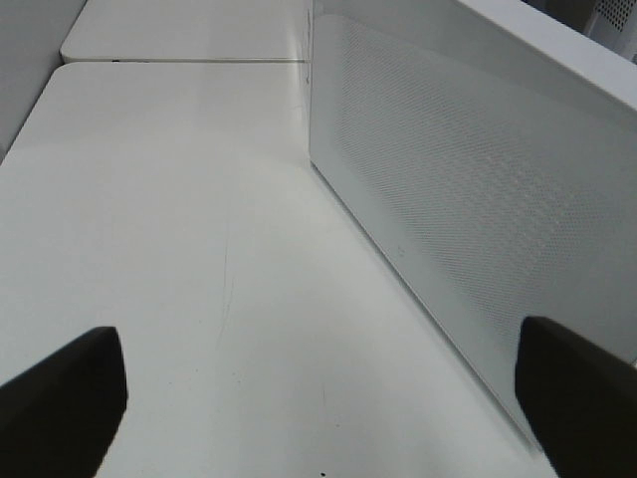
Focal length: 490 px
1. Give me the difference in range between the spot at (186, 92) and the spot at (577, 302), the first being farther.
about 37.7cm
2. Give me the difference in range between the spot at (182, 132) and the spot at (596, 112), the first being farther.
about 36.7cm
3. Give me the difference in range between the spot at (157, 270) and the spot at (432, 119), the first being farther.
about 12.6cm
